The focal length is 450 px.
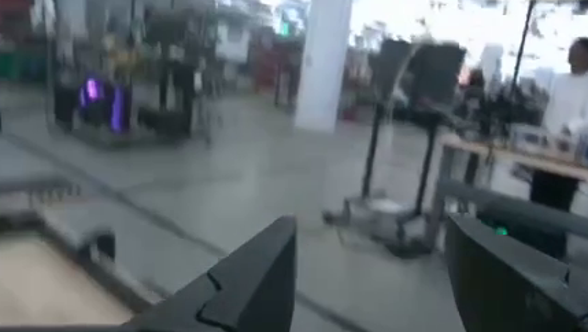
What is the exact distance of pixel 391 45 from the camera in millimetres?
3273

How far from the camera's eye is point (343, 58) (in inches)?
219.33

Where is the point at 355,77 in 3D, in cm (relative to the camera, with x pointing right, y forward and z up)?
(79.5, 561.5, 113.0)

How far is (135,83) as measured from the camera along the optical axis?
4921 millimetres

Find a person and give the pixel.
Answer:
(569,111)

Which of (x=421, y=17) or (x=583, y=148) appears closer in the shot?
(x=583, y=148)

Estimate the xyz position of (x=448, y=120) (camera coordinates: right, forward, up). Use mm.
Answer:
(1092, 3048, 324)

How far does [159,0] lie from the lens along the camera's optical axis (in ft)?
17.855

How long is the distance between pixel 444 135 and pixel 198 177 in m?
2.131

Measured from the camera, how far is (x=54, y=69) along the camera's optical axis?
525.2 centimetres

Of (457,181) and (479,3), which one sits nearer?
(457,181)

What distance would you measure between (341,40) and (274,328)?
570.5cm

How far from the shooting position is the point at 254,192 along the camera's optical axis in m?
3.753

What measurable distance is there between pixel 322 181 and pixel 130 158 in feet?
5.902

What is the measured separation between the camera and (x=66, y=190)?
3.321 metres

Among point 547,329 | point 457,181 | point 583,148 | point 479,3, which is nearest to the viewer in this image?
point 547,329

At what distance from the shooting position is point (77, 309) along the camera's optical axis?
0.614m

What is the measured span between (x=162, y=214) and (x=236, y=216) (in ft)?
1.633
